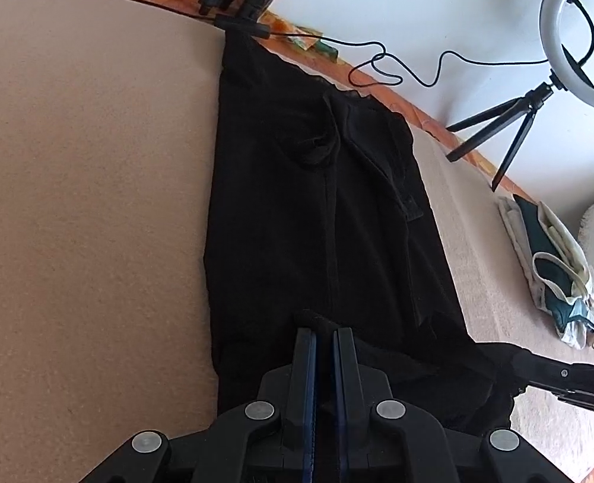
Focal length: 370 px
Point (487, 366) has a depth from the camera of 18cm.
The black trousers located at (324, 217) has a depth from the camera of 25cm.
The pink blanket located at (35, 206) has a depth from the camera of 16cm.
Point (94, 432) has a depth from the camera of 12cm.
Point (108, 330) has a depth from the camera of 15cm.
